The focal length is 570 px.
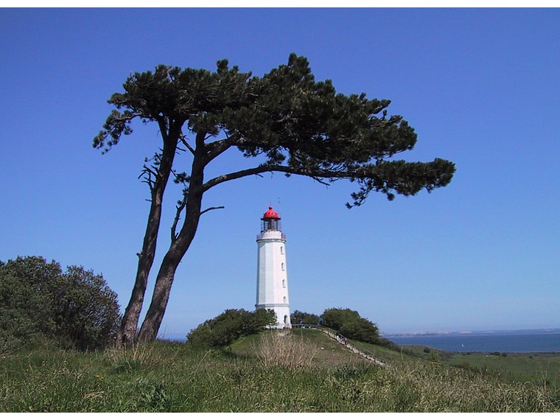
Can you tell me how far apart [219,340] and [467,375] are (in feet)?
41.8

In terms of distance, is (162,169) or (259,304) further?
(259,304)

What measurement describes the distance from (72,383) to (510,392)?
5.06 m

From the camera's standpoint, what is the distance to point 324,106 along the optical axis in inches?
451

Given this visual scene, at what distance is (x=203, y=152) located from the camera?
40.7ft

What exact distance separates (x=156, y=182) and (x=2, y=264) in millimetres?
6198

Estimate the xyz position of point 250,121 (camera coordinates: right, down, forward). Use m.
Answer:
(-0.56, -1.72, 11.06)

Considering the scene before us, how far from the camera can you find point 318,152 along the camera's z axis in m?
12.2

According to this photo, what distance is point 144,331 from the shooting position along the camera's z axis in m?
11.6

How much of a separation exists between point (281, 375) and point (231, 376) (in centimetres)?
64

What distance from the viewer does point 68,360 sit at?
8.50 m

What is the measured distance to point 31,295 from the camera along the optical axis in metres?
13.9

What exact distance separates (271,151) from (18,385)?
748cm

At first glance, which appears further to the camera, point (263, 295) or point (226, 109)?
point (263, 295)

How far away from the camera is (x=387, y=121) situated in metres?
12.9

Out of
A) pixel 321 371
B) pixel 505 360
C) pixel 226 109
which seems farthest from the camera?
pixel 505 360

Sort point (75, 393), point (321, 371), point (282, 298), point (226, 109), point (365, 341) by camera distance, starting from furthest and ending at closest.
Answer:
point (282, 298) → point (365, 341) → point (226, 109) → point (321, 371) → point (75, 393)

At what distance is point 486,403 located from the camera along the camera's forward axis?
630 centimetres

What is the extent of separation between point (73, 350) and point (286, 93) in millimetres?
6509

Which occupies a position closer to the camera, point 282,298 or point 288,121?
point 288,121

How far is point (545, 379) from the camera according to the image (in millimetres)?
7359

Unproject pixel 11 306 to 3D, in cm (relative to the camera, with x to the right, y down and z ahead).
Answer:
(-636, 229, 1340)

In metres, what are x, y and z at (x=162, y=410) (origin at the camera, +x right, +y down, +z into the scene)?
(-1.18, 2.02, 5.72)
